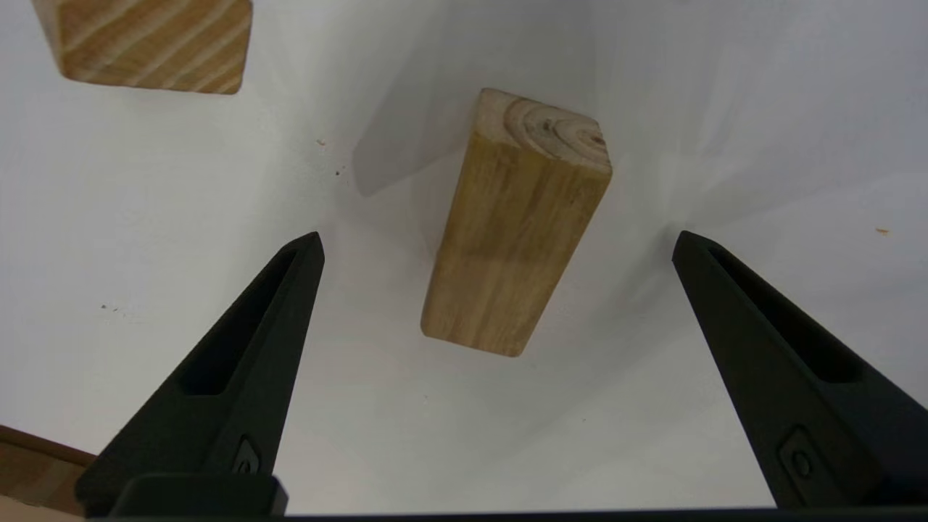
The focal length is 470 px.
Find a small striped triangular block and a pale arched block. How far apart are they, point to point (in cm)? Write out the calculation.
Small striped triangular block: pixel (151, 43), depth ≈ 10.1 cm
Pale arched block: pixel (518, 225), depth ≈ 10.2 cm
Offset across the image ≈ 8.9 cm
Depth offset = 10.2 − 10.1 = 0.1 cm
Straight-line distance = √(offset across the image² + depth offset²) = √(8.9² + 0.1²) = 8.9 cm
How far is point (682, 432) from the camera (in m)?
0.198
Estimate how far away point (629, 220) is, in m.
0.136
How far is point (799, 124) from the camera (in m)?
0.113
